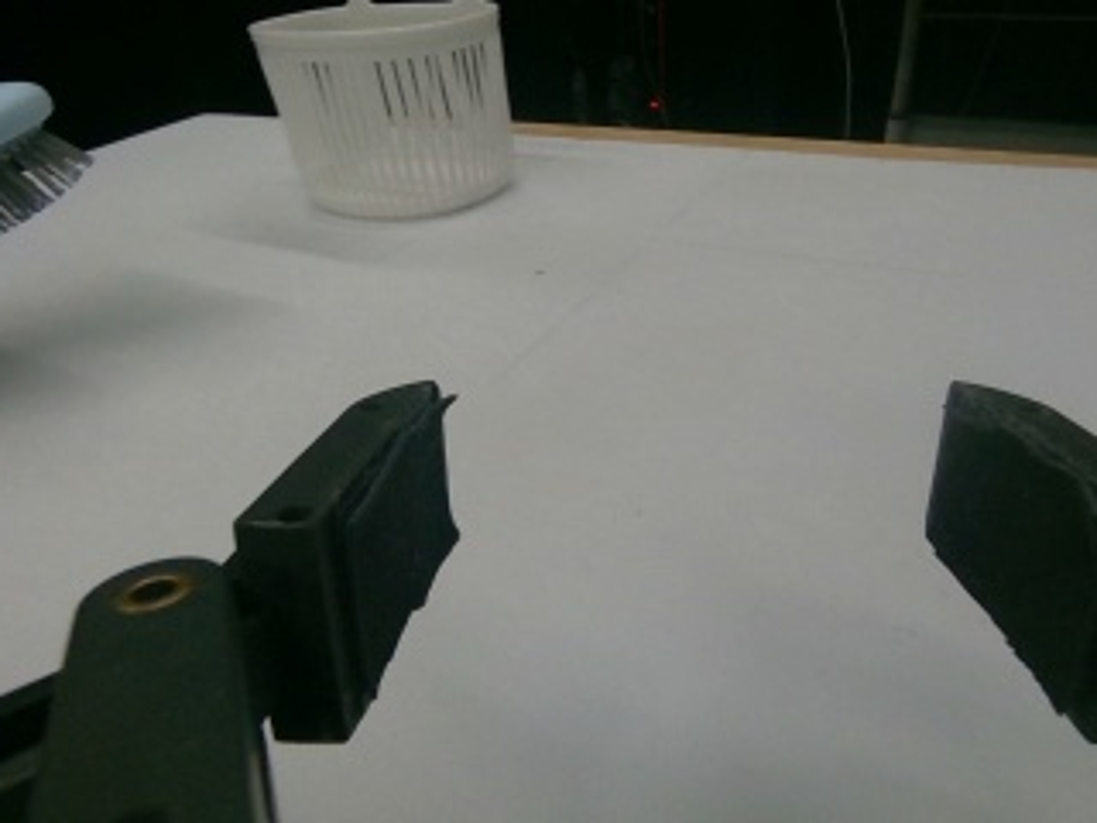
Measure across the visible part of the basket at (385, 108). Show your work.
Actual size ≈ 11.6 cm
Edge pixels: (285, 120), (506, 96)
Size in the image = √((506 - 285)² + (120 - 96)²) = 222 px
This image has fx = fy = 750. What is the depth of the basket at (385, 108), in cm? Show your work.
Distance = focal length × actual size / size in the image = 750 × 11.6 / 222 = 39.2 cm
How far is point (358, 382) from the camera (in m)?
0.271
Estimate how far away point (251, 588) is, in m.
0.068
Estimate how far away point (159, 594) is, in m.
0.066
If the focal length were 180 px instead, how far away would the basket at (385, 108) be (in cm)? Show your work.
Distance = focal length × actual size / size in the image = 180 × 11.6 / 222 = 9.4 cm
